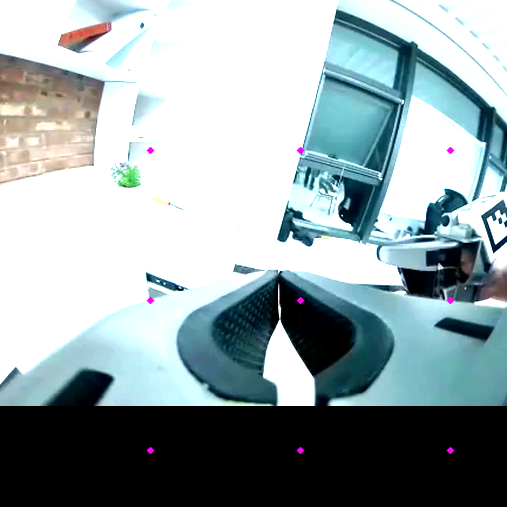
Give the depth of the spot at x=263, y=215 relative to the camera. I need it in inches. 52.7 inches
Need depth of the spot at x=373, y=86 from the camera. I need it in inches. 45.1 inches
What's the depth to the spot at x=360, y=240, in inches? 62.1 inches
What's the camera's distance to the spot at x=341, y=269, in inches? 55.6 inches
